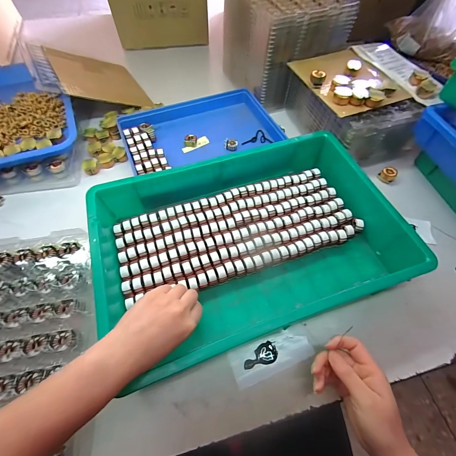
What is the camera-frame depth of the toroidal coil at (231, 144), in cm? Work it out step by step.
Opposite edges: (224, 145), (238, 145)
Actual size across the line of sight ≈ 3.0 cm
Size in the image = 238 − 224 = 14 px
Focal length ≈ 240 px
Distance = focal length × actual size / size in the image = 240 × 3.0 / 14 = 51.4 cm
